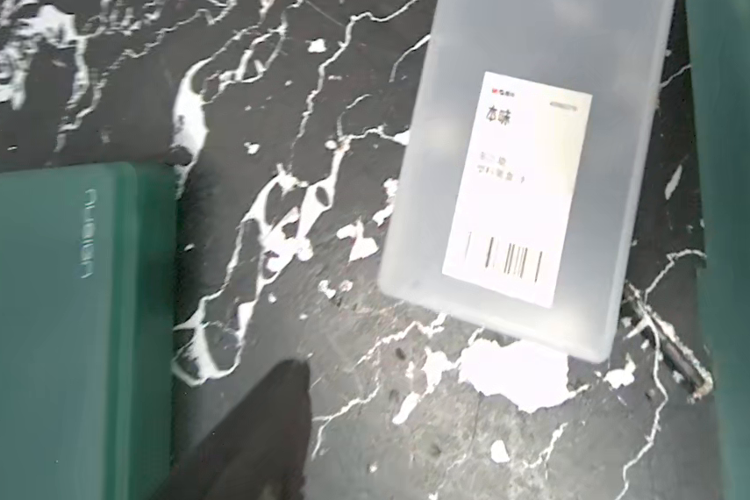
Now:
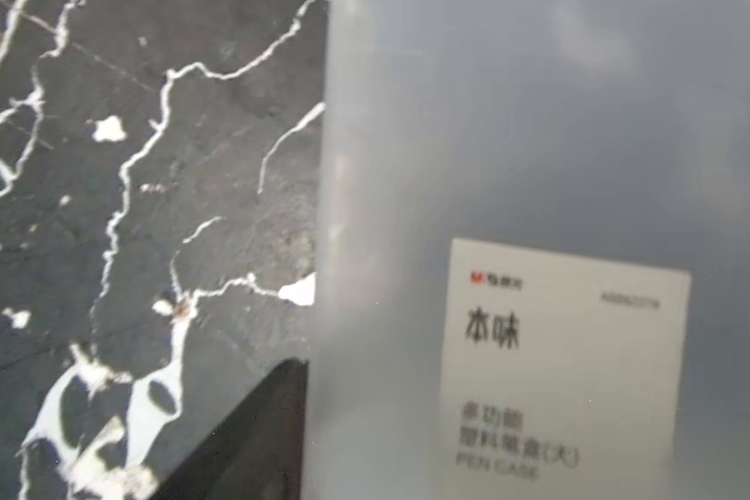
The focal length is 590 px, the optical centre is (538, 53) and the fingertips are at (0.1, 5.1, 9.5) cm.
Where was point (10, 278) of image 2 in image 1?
[252, 125]
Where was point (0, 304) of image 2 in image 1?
[244, 140]
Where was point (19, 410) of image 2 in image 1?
[243, 202]
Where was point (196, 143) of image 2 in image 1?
[361, 54]
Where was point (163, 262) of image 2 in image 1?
[335, 118]
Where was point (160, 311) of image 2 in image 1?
[329, 146]
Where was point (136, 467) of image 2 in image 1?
[302, 237]
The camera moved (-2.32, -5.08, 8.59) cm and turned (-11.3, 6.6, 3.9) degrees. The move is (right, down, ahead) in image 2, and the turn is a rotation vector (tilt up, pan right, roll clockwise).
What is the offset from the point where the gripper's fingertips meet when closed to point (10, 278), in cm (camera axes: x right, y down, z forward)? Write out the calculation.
Match in image 1: (252, 125)
Lens distortion: small
With the camera's turn undone = (252, 125) rotated by (11.3, -6.6, -3.9) degrees = (167, 32)
Parallax in y = 32 - 278 = -246 px
Pixels from centre = 32 - 53 = -21 px
Depth = (focal length * move down - pixels from centre * move ahead) / parallax = (590 * (-5.08) - (-21) * 8.59) / (-246) = (-2997.2 - (-180.39)) / (-246) = -2816.81 / (-246) = 11.5 cm
Right of the camera ≈ -10.3 cm
Down from the camera ≈ 4.1 cm
Offset = (right, down, depth) - fingertips = (-10.3, 4.1, 11.5) - (0.1, 5.1, 9.5) = (-10.4, -1.0, 2.0) cm
Is that point where the fingertips would close? no
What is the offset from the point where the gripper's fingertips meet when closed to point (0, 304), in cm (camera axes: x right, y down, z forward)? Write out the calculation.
Match in image 1: (244, 140)
Lens distortion: small
With the camera's turn undone = (244, 140) rotated by (11.3, -6.6, -3.9) degrees = (161, 48)
Parallax in y = 48 - 304 = -256 px
Pixels from centre = 48 - 53 = -5 px
Depth = (focal length * move down - pixels from centre * move ahead) / parallax = (590 * (-5.08) - (-5) * 8.59) / (-256) = (-2997.2 - (-42.95)) / (-256) = -2954.25 / (-256) = 11.5 cm
Right of the camera ≈ -10.5 cm
Down from the camera ≈ 4.6 cm
Offset = (right, down, depth) - fingertips = (-10.5, 4.6, 11.5) - (0.1, 5.1, 9.5) = (-10.6, -0.5, 2.0) cm
Is that point where the fingertips would close? no
